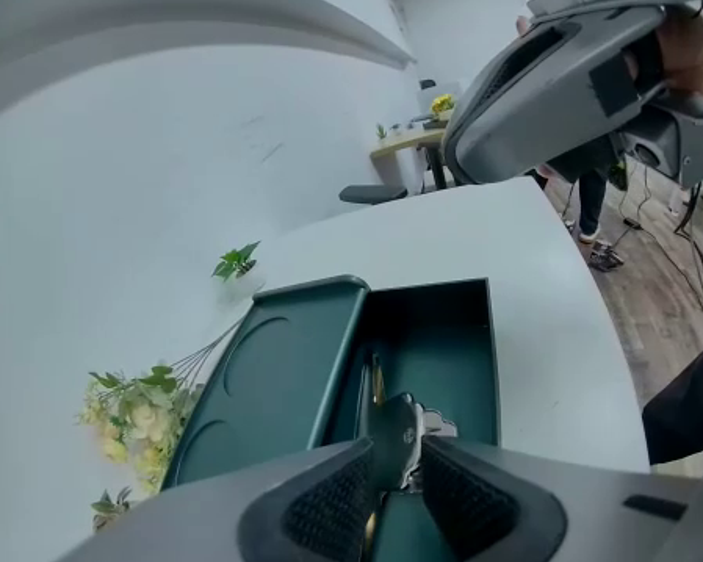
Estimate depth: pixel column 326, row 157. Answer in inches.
About 35.3 in
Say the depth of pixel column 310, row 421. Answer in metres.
About 0.127 m
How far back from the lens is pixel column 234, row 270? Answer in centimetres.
About 44.2 cm
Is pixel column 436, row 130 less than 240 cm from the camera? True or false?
True
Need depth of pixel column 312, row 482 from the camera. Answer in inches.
About 2.3 in
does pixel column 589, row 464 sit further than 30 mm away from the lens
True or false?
True
